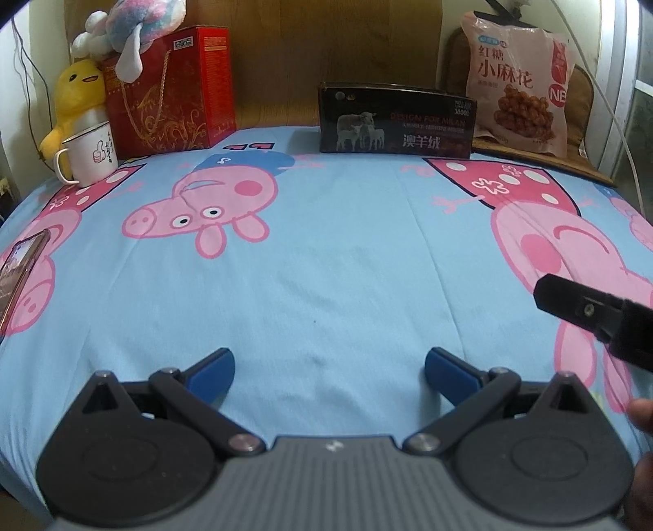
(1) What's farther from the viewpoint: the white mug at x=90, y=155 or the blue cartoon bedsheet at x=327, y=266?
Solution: The white mug.
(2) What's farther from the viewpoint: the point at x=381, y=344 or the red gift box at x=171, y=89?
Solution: The red gift box at x=171, y=89.
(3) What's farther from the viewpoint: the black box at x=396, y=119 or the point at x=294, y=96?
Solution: The point at x=294, y=96.
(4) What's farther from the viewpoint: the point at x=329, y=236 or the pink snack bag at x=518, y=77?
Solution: The pink snack bag at x=518, y=77.
